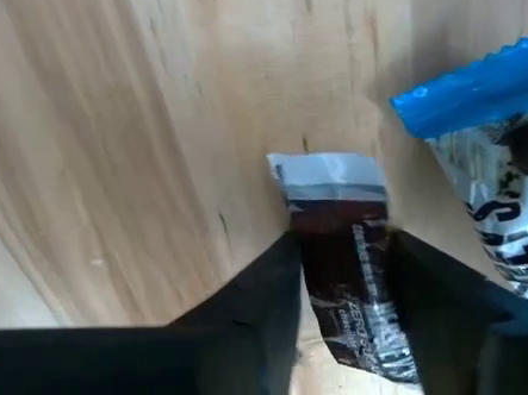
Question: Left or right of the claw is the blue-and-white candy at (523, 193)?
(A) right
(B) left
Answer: A

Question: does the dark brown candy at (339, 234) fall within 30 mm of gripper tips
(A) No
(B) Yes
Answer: B

